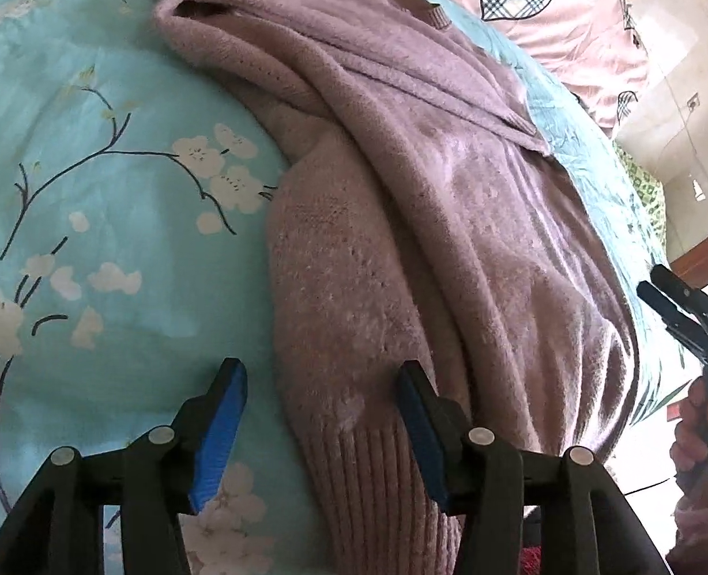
Prompt: What is the depth separation between the surface at (266, 256) and the surface at (455, 103), the farther of the two in inches? Just the number.
Response: 6.1

Prompt: Estimate the camera's range to the surface at (79, 313). Answer in inches. Just the number.
Response: 3.5

Prompt: Is the surface at (587, 426) further away from the camera than the surface at (88, 144)? Return a boolean.
Response: true

Prompt: Could you check if the surface at (430, 432) is closer to the camera than 6 in? Return a boolean.
Response: true

Prompt: The surface at (430, 432) and the surface at (587, 426): distance in inches? Just the number.
Response: 8.8

